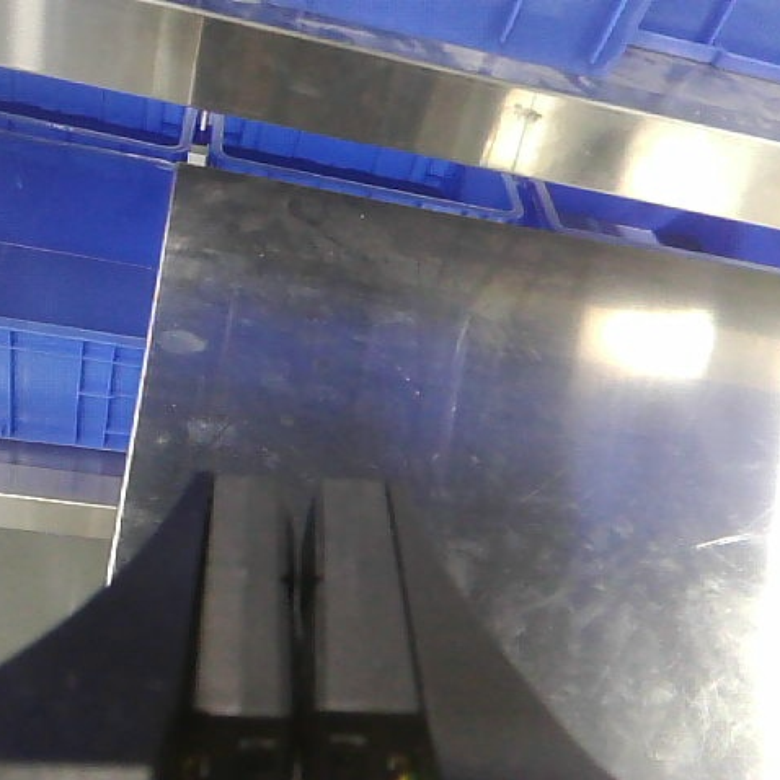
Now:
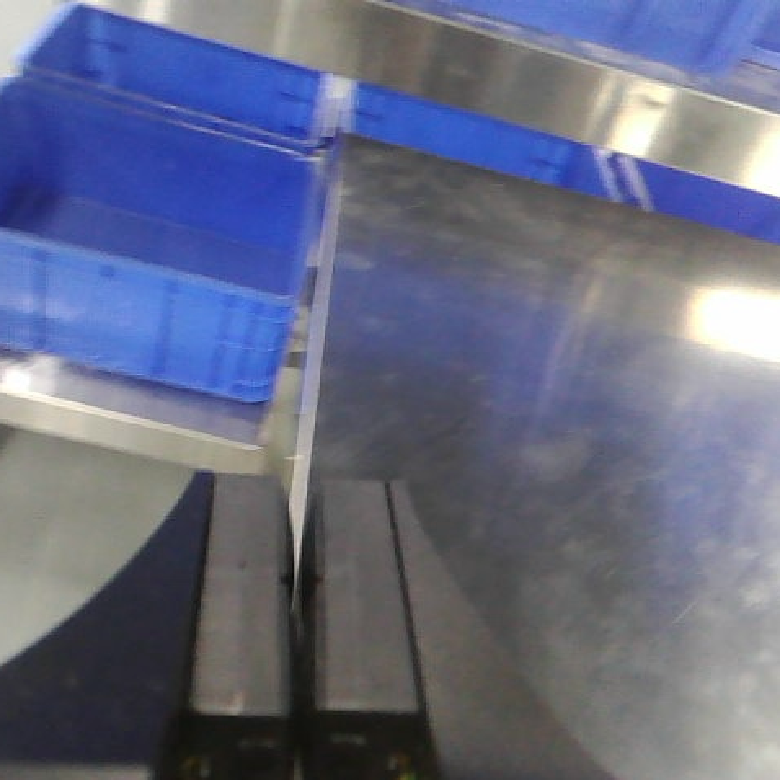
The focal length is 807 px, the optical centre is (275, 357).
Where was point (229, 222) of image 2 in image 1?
[92, 243]
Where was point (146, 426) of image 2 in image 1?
[4, 497]
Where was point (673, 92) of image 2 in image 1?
[553, 100]
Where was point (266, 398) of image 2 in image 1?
hidden
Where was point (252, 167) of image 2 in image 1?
[110, 181]
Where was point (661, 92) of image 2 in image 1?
[541, 101]
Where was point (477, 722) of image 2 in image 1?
on the gripper
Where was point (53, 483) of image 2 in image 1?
out of view
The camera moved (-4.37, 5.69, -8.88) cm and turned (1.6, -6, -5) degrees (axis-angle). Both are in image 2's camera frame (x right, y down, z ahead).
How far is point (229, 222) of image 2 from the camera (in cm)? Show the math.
Match in image 1: (92, 243)
Lens distortion: small
Corrected for the turn = (92, 243) rotated by (-1.6, 6, 5) degrees = (189, 256)
Parallax in x = 189 - 229 = -40 px
Pixels from centre = 189 - 275 = -86 px
Depth = (focal length × move right - pixels from centre × move ahead) / parallax = (807 × (-4.37) - (-86) × (-8.88)) / (-40) = (-3526.59 - 763.68) / (-40) = -4290.27 / (-40) = 107.3 cm
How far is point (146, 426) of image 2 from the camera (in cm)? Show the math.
Match in image 1: (4, 497)
Lens distortion: small
Corrected for the turn = (4, 497) rotated by (-1.6, 6, 5) degrees = (82, 496)
Parallax in y = 496 - 426 = 70 px
Pixels from centre = 496 - 357 = 139 px
Depth = (focal length × move down - pixels from centre × move ahead) / parallax = (807 × 5.69 - 139 × (-8.88)) / 70 = (4591.83 - (-1234.32)) / 70 = 5826.15 / 70 = 83.2 cm
